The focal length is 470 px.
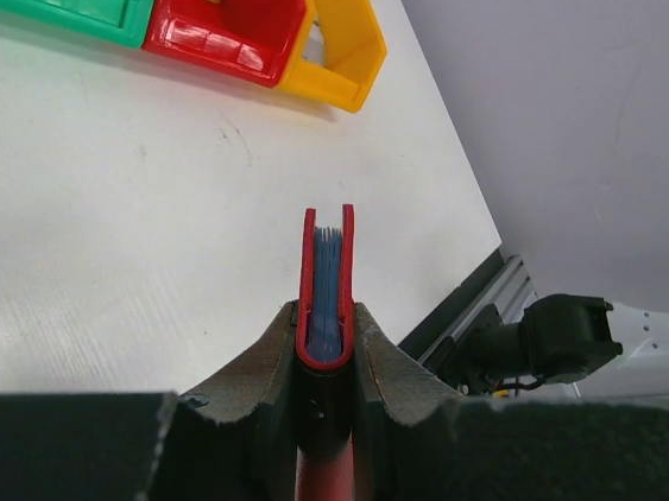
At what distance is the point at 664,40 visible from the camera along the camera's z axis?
0.638 metres

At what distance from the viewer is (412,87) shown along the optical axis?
2.247 feet

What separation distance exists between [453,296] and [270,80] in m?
0.351

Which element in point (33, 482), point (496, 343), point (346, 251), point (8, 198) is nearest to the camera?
point (33, 482)

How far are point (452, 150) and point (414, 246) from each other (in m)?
0.255

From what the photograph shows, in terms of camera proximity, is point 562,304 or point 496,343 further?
point 496,343

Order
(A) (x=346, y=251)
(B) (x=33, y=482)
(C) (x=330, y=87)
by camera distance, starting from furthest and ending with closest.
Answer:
(C) (x=330, y=87)
(A) (x=346, y=251)
(B) (x=33, y=482)

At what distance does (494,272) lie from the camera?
742 millimetres

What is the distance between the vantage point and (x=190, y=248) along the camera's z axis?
314 millimetres

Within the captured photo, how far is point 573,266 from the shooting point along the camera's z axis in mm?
778

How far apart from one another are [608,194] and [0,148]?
0.769m

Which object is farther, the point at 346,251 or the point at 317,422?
the point at 346,251

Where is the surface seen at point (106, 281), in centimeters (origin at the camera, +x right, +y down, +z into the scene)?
(-13.0, 1.8, 26.4)

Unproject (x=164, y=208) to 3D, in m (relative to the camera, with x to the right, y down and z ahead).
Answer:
(-0.112, -0.028, 0.308)

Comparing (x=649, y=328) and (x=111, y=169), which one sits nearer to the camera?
(x=111, y=169)

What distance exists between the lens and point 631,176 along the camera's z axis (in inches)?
27.57

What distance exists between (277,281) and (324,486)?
0.833 ft

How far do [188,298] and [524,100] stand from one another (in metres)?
0.658

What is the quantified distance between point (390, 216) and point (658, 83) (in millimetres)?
456

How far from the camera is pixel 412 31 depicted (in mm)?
755

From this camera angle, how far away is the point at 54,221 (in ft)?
0.826

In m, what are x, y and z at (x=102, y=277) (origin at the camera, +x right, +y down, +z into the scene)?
(-0.132, 0.015, 0.263)

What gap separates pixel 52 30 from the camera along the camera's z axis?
0.935 feet
